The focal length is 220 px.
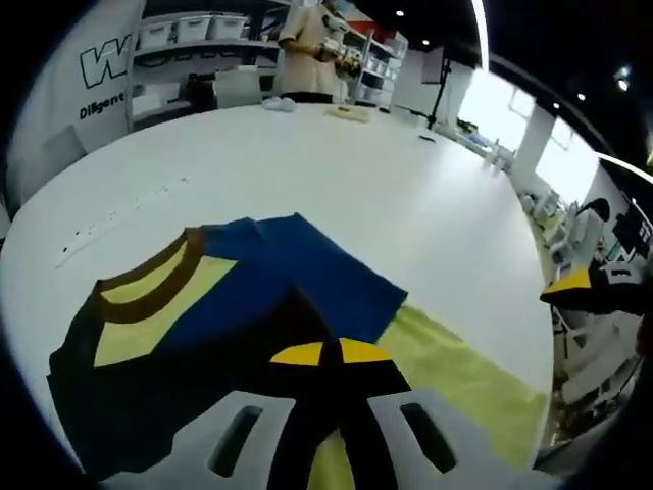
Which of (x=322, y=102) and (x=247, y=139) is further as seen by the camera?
(x=322, y=102)

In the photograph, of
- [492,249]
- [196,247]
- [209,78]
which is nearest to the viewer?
[196,247]

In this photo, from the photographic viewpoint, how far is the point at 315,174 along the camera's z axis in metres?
0.34

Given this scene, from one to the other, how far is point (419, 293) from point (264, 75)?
8.468 ft

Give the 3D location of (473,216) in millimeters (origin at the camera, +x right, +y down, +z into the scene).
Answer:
(281, -55, 360)

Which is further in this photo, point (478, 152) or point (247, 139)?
point (478, 152)

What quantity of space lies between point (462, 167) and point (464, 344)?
72.9cm

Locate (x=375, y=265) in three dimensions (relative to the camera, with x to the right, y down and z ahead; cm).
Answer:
(4.4, 2.1, 21.2)

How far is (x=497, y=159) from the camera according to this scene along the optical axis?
1.16m

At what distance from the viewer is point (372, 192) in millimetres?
327

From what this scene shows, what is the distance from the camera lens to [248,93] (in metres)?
1.42

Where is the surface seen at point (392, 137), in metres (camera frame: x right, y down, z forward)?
(0.221, -0.391, 0.699)

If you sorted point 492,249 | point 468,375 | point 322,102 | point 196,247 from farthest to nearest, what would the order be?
point 322,102
point 492,249
point 196,247
point 468,375

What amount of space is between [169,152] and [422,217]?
1.643 feet

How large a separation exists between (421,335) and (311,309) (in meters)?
0.10

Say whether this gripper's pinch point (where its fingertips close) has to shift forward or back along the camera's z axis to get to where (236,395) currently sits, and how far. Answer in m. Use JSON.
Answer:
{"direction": "back", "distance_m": 0.070}

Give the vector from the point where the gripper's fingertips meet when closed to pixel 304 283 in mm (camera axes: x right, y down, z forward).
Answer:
(-19, -19, 49)

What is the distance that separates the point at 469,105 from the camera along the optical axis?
3434 mm

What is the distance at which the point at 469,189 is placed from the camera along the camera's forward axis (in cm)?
48.8

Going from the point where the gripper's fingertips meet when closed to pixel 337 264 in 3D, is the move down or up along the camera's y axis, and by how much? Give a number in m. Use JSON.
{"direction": "up", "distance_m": 0.033}

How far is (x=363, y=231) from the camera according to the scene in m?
0.25

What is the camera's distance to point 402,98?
3.70 meters

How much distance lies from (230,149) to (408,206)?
0.35 metres

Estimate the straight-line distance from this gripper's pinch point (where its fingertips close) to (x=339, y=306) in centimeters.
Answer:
4.0

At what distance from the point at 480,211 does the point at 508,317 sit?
28.1 centimetres

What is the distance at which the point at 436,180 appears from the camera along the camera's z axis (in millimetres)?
451

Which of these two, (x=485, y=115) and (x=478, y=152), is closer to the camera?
(x=478, y=152)
